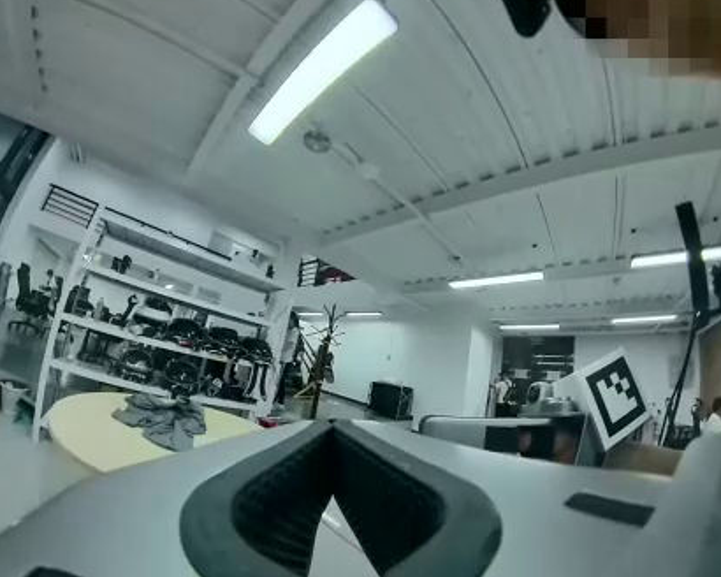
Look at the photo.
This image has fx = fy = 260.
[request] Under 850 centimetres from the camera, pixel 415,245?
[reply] yep
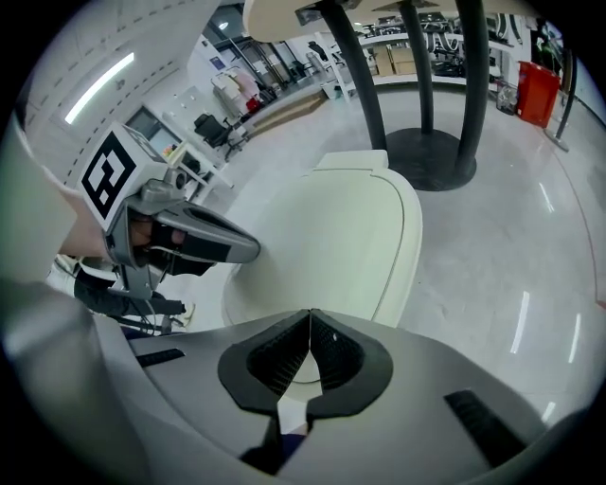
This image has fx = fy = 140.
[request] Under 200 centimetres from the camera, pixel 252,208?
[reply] yep
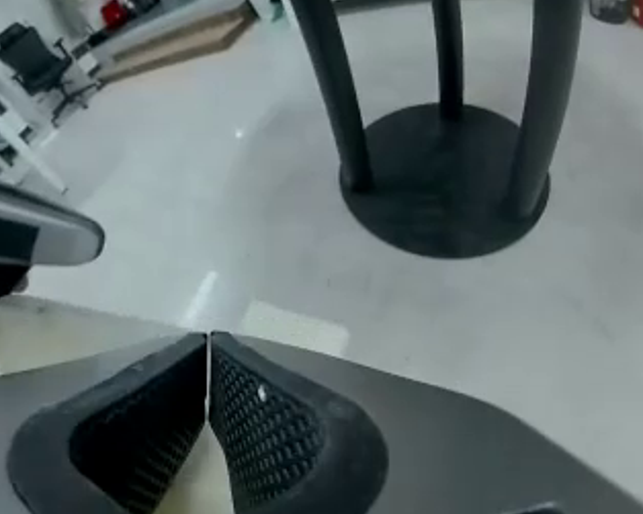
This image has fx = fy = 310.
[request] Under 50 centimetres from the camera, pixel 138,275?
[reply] nope
